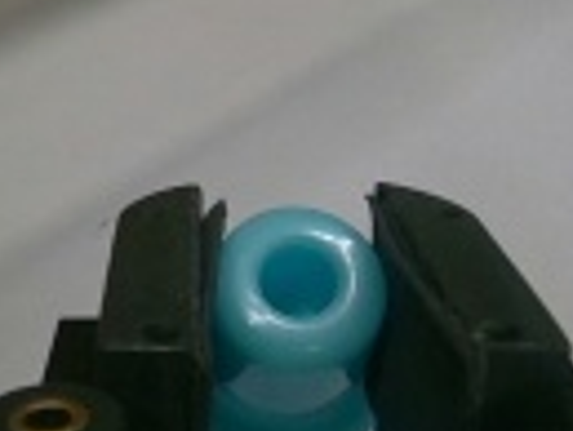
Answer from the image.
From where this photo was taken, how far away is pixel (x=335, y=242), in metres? roughly 0.098 metres
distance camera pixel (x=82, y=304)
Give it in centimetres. roughly 23.6 centimetres
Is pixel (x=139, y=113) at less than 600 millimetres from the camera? yep
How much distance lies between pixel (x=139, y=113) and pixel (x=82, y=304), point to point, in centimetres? roughly 7.0 centimetres
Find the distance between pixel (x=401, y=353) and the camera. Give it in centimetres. roughly 9.1 centimetres
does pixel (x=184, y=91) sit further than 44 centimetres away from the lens nope
